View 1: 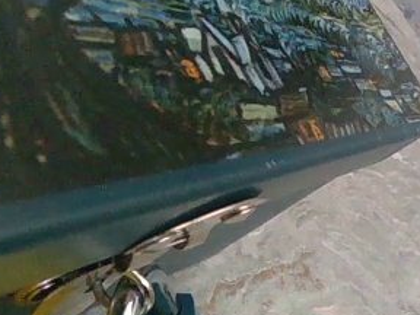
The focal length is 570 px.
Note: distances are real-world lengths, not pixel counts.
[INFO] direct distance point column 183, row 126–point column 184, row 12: 0.7 inches
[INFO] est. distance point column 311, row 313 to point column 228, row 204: 4.8 inches
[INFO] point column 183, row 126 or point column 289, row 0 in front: point column 183, row 126
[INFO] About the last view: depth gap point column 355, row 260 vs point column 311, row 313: 1.4 inches
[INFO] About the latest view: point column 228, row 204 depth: 3.0 inches
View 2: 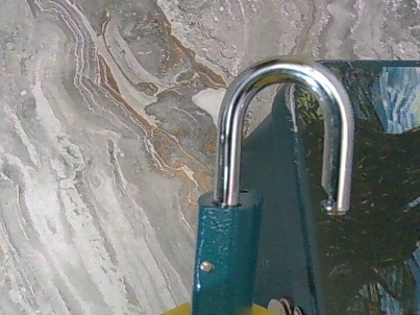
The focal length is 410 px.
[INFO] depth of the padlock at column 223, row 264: 2.5 inches
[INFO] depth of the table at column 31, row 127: 7.2 inches
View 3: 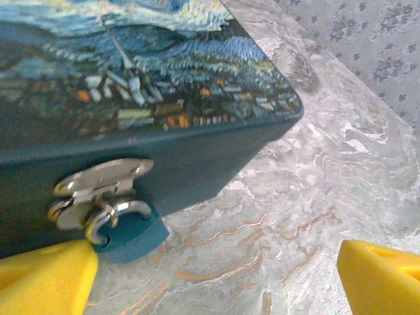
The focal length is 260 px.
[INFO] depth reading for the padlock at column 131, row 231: 3.5 inches
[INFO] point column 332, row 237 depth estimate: 7.2 inches
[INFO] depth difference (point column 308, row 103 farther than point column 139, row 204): 8.5 inches
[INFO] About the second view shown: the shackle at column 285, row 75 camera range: 2.5 inches
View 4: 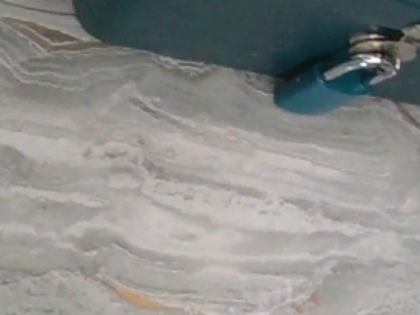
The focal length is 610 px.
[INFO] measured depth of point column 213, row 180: 7.7 inches
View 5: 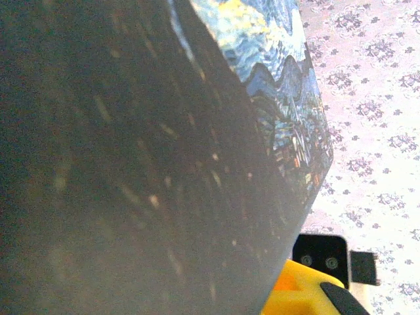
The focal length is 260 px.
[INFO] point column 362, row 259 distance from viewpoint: 7.5 inches
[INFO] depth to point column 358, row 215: 21.3 inches
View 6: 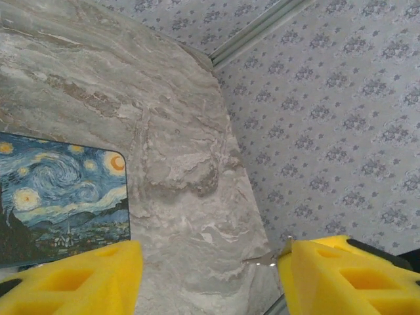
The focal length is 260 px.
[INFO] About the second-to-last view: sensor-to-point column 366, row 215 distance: 21.1 inches
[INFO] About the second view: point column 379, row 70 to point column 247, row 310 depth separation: 2.6 inches
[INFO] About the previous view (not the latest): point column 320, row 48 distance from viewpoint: 21.6 inches
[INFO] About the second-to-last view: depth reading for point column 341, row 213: 21.9 inches
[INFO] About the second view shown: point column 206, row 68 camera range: 8.1 inches
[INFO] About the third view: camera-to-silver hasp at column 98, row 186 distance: 2.6 inches
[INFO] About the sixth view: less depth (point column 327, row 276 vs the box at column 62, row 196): point column 327, row 276
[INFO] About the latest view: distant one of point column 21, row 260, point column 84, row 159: point column 84, row 159
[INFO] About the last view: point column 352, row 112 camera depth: 24.5 inches
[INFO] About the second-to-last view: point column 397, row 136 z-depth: 19.7 inches
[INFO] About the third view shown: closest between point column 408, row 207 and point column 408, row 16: point column 408, row 207
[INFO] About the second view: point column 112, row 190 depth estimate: 7.2 inches
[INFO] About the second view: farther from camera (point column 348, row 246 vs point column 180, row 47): point column 180, row 47
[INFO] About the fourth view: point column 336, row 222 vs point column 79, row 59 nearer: point column 79, row 59
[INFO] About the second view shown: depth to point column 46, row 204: 7.0 inches
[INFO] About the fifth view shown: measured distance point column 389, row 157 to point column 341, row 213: 5.8 inches
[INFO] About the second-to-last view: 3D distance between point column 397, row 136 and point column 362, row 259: 16.3 inches
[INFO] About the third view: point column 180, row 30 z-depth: 3.6 inches
